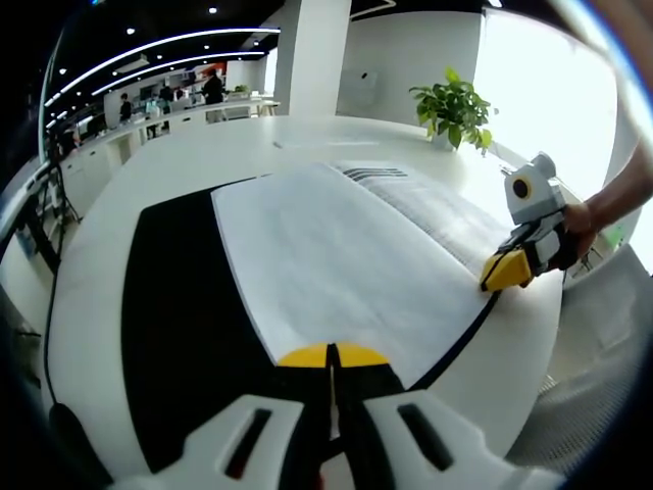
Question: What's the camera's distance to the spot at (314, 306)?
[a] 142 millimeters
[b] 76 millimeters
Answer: [a] 142 millimeters

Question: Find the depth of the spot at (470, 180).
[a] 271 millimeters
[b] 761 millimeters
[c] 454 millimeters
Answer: [c] 454 millimeters

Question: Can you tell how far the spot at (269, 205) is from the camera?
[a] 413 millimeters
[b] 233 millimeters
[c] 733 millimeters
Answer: [b] 233 millimeters

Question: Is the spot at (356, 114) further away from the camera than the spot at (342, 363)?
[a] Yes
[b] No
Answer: [a] Yes

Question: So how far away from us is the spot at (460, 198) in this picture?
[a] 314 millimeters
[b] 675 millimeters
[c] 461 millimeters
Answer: [a] 314 millimeters

